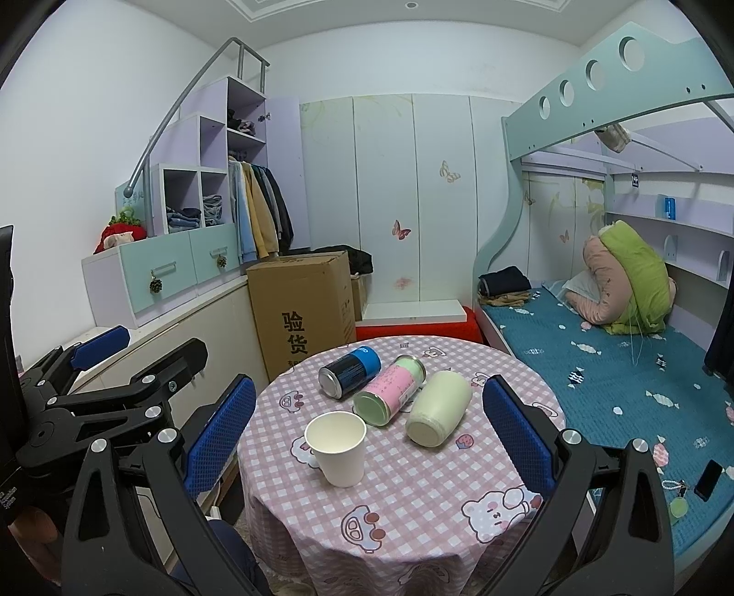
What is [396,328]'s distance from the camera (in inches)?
63.64

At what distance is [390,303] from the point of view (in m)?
1.94

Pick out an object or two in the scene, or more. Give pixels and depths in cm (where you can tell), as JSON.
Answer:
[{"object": "desk", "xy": [413, 514], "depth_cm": 25.5}, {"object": "paper cup", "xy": [336, 448]}]

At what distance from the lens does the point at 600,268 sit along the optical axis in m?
1.16

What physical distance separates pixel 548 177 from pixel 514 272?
0.76m

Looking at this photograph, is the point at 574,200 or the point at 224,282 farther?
the point at 574,200

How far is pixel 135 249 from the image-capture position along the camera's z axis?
713 mm

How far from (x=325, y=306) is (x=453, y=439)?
950 millimetres

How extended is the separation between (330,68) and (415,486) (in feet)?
7.34

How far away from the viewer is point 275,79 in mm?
1545

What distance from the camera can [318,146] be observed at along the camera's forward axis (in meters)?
1.69

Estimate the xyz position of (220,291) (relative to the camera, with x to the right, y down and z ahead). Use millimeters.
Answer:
(-642, -26, 1130)

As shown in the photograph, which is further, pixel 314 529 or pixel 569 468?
pixel 314 529

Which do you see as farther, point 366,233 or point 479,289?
point 366,233

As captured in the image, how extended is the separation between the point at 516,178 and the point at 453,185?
1.491 feet

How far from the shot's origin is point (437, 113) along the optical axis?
154.0cm

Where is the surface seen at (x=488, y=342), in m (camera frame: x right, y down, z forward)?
(0.696, 0.253, 1.495)

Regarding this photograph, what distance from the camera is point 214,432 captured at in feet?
0.25
